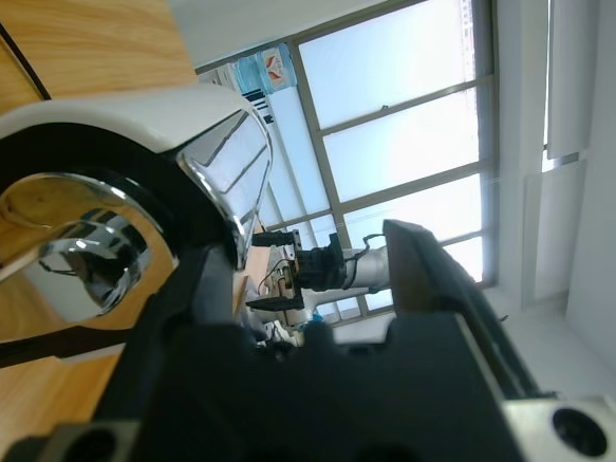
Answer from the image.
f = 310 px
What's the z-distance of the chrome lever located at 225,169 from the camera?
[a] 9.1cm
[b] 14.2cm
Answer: [b] 14.2cm
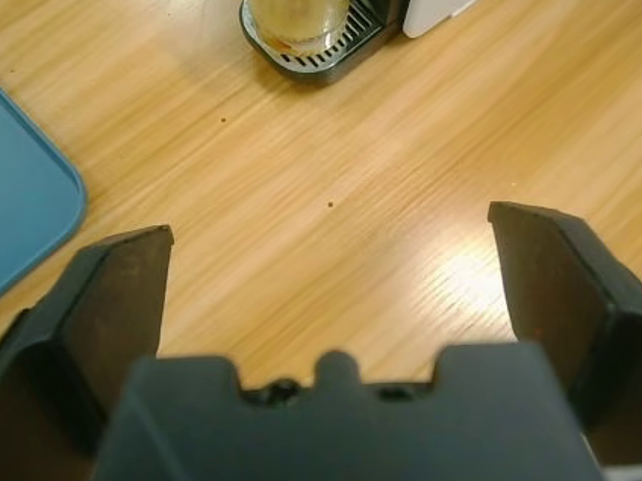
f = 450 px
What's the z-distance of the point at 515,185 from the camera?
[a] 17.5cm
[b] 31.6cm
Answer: [b] 31.6cm
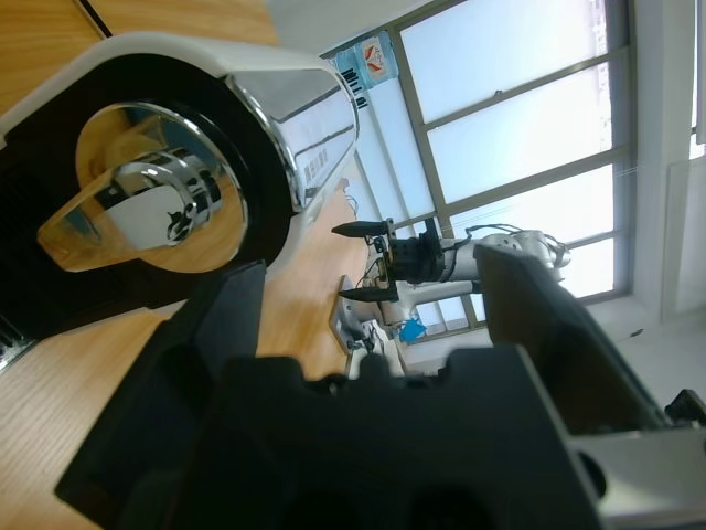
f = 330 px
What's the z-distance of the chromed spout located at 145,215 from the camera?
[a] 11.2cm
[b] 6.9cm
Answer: [a] 11.2cm
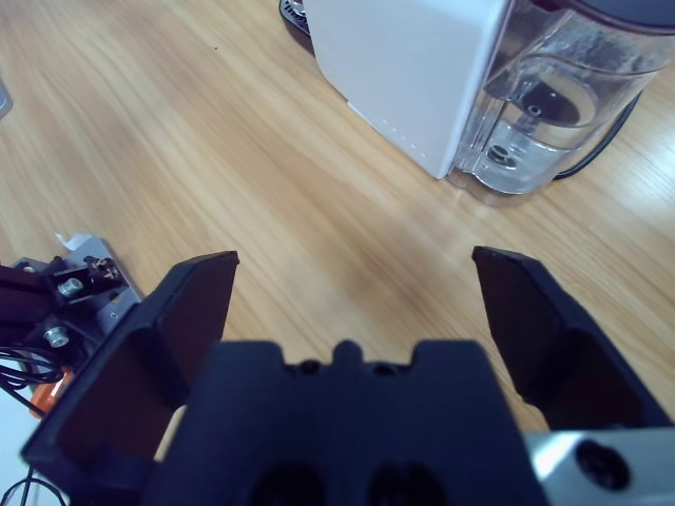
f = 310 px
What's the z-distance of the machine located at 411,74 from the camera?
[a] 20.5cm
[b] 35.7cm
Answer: [a] 20.5cm
